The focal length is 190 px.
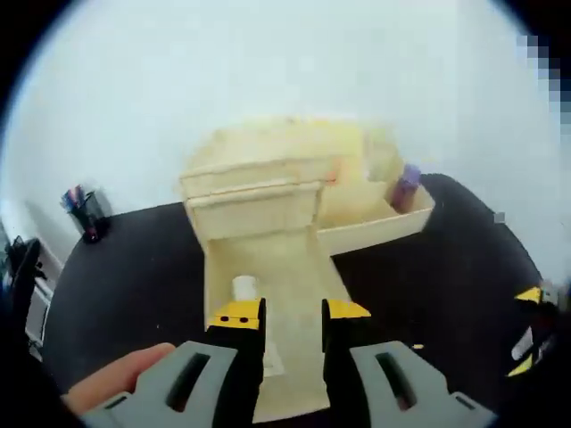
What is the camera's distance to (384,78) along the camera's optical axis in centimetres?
28.8

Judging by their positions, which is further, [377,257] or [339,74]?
[339,74]

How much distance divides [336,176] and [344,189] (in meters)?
0.04

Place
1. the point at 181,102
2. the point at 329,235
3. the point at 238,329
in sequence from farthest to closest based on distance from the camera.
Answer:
the point at 181,102 → the point at 329,235 → the point at 238,329

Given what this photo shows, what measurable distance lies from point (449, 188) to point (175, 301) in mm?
701

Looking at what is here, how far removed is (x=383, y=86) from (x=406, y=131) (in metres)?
0.14

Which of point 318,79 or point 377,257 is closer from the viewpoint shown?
point 377,257

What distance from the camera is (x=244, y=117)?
30.2cm

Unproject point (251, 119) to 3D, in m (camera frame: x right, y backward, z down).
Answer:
(-0.067, -0.307, -0.172)

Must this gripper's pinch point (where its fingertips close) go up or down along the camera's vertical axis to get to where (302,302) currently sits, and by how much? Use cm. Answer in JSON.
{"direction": "down", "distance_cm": 5.1}

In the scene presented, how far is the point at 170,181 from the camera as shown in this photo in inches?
13.50

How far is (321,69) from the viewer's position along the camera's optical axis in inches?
10.58

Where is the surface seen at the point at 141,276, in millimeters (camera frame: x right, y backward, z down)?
(-228, -215, 97)

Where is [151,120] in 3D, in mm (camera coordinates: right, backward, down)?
(-260, -254, -177)

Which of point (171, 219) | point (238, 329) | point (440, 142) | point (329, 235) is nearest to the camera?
point (238, 329)

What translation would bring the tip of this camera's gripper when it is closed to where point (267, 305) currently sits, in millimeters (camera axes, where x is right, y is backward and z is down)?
(-22, -74, 54)

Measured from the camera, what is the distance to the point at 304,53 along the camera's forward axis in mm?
244

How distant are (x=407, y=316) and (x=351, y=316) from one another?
0.536 feet

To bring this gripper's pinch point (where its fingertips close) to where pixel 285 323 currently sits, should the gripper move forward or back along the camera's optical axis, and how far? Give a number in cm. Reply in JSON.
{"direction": "forward", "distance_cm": 5.7}

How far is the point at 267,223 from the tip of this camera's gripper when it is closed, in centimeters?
8.5

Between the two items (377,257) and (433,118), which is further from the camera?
(433,118)

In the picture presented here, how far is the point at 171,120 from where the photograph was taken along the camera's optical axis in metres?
0.27

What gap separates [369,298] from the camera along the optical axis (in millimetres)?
199

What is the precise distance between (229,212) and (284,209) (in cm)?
5.4

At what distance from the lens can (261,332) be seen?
0.08m

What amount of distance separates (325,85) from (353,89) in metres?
0.06

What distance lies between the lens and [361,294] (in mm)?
204
